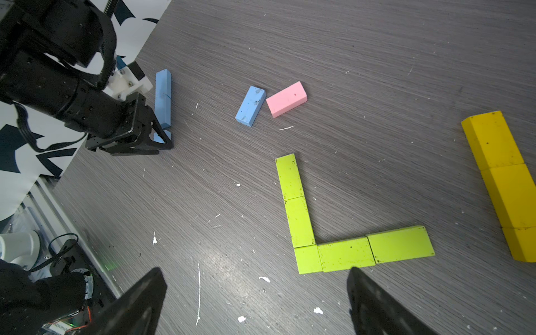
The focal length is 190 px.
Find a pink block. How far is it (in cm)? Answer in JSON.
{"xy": [286, 98], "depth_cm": 30.0}
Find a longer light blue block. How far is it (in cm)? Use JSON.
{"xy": [162, 98], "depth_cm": 38.5}
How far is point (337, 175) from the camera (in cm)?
26.6
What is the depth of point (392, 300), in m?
0.070
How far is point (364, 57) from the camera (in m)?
0.293
